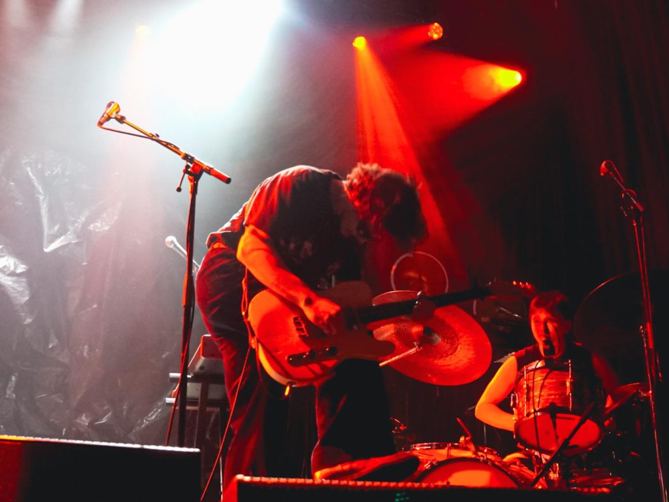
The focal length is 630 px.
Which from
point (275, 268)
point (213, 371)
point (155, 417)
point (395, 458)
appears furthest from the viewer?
point (155, 417)

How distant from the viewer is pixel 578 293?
16.7 feet

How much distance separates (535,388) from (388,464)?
118 cm

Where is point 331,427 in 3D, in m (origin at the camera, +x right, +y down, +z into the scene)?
(-0.01, 0.79, 2.83)

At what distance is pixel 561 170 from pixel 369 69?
77.2 inches

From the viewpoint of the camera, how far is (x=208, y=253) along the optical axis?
10.6 feet

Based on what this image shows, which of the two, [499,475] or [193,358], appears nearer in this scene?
[499,475]

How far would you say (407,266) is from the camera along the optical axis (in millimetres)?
4987

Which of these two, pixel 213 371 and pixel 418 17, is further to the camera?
pixel 418 17

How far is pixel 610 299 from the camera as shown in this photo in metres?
3.25

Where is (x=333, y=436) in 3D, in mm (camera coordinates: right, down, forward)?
(-3, 830, 2809)

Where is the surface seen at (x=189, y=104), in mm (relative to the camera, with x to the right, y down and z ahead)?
(-1388, -1403, 5984)

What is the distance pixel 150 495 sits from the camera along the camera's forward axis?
1.26 metres

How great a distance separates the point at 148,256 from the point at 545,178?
362 centimetres

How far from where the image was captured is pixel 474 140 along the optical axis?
19.0ft

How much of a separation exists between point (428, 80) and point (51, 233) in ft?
12.2

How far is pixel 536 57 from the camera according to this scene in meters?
5.51

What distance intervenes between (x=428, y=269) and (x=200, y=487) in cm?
401

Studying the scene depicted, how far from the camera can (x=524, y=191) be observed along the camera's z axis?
5516mm

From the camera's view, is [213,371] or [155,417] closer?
[213,371]

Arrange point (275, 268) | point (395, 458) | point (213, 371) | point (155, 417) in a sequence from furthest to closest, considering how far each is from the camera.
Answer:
point (155, 417) → point (213, 371) → point (275, 268) → point (395, 458)

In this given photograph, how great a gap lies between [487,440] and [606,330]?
121 cm

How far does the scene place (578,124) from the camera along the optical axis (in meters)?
5.25
